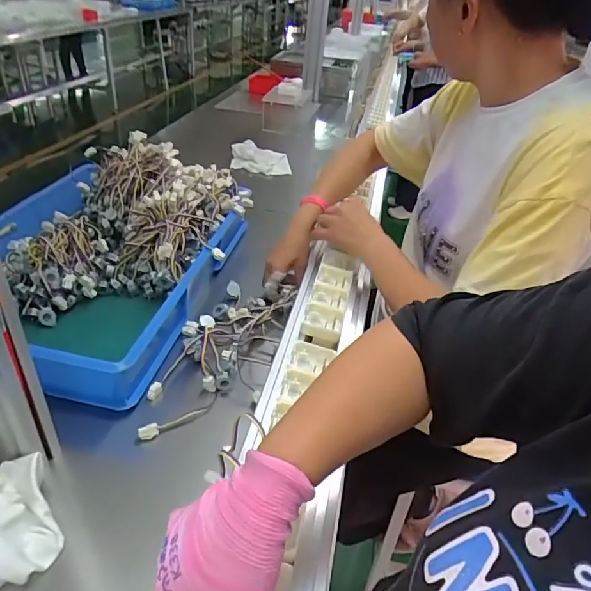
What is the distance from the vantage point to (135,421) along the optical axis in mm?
668

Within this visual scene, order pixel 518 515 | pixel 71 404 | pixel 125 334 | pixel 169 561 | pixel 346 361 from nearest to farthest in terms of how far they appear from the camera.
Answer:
1. pixel 518 515
2. pixel 169 561
3. pixel 346 361
4. pixel 71 404
5. pixel 125 334

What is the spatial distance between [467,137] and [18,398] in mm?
661

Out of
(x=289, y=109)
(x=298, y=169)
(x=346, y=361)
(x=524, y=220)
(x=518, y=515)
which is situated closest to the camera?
(x=518, y=515)

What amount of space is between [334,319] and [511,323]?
14.66 inches

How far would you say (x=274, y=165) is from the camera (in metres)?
1.474

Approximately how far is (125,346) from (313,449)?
588mm

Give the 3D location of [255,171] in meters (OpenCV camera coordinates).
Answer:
(-0.124, -0.383, 1.454)

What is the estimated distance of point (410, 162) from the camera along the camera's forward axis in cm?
87.9

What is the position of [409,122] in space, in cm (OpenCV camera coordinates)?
(21.1, -32.2, 87.3)

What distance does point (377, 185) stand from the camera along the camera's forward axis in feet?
3.412

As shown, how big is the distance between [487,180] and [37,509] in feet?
2.209

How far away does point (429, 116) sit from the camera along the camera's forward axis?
2.814 ft

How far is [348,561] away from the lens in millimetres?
1344

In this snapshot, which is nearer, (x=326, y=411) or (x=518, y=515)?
(x=518, y=515)

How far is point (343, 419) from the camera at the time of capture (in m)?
0.319

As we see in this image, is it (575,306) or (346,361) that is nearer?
(575,306)

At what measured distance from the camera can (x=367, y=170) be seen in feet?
3.105

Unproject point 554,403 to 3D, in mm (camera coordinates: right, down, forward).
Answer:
(138, 57, 250)

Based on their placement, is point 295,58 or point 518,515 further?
point 295,58

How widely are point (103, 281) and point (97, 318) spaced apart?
0.232 feet

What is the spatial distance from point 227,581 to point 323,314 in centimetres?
41.6

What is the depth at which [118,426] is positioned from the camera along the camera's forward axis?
0.661 m
